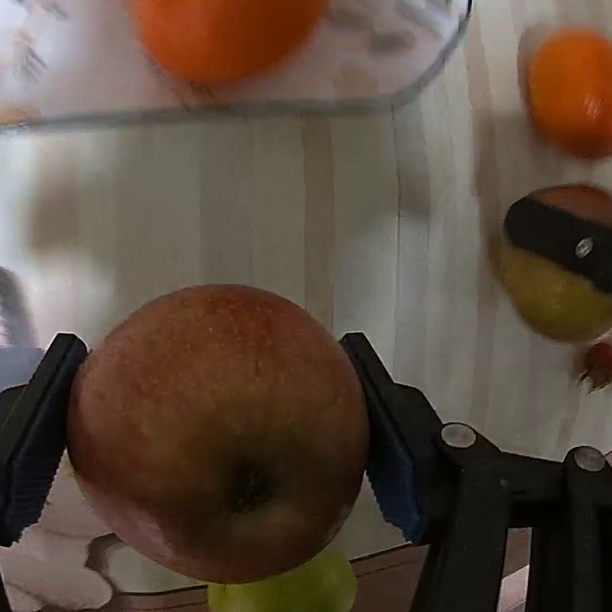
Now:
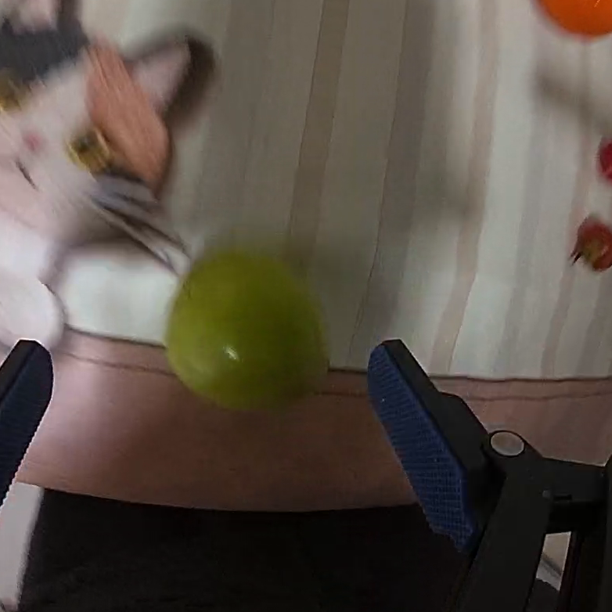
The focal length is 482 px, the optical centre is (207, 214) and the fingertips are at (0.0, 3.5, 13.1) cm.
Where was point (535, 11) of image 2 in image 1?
[535, 137]
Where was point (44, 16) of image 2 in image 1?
out of view
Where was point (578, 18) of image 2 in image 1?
[585, 143]
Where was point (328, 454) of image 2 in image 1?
[365, 611]
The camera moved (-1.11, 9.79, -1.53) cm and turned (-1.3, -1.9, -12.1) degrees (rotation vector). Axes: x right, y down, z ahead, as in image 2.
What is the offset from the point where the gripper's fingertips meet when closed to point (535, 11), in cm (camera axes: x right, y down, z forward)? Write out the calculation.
In image 1: (535, 137)
Lens distortion: too large to triangulate
Depth by eye ≈ 18.7 cm
Right of the camera ≈ 16.7 cm
Down from the camera ≈ -10.3 cm
From the fingertips = (right, down, depth) - fingertips = (16.7, -10.3, 18.7) - (0.0, 3.5, 13.1) = (16.7, -13.8, 5.6) cm
Between the fingers? no
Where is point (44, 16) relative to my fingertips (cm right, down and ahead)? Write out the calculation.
In image 1: out of view, so can't triangulate
Depth by eye ≈ 16.3 cm
Right of the camera ≈ -6.1 cm
Down from the camera ≈ -7.5 cm
From the fingertips = (right, down, depth) - fingertips = (-6.1, -7.5, 16.3) - (0.0, 3.5, 13.1) = (-6.1, -11.0, 3.2) cm
Between the fingers? no
